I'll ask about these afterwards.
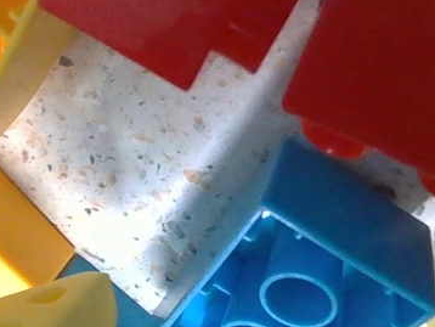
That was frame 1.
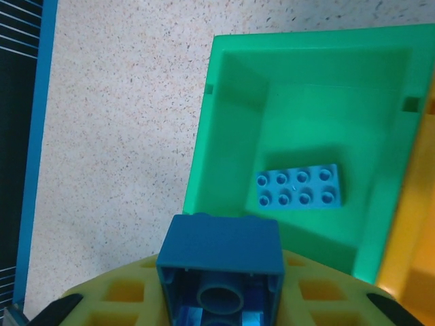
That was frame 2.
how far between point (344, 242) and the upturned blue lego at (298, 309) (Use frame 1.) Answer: Approx. 1.5 cm
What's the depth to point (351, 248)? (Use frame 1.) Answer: Approx. 7.1 cm
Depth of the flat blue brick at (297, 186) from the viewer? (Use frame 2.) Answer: Approx. 20.2 cm
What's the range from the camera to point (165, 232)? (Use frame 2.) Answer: Approx. 30.6 cm
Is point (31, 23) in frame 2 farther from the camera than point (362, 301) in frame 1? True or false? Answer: True
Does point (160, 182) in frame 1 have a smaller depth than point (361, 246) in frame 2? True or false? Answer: True
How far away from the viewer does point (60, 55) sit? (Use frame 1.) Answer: Approx. 8.7 cm
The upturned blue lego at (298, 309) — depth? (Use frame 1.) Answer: Approx. 7.9 cm
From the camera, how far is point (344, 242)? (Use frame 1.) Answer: Approx. 7.1 cm
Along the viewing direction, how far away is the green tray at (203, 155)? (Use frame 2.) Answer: Approx. 17.9 cm
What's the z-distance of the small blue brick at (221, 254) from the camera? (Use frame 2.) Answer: Approx. 6.3 cm
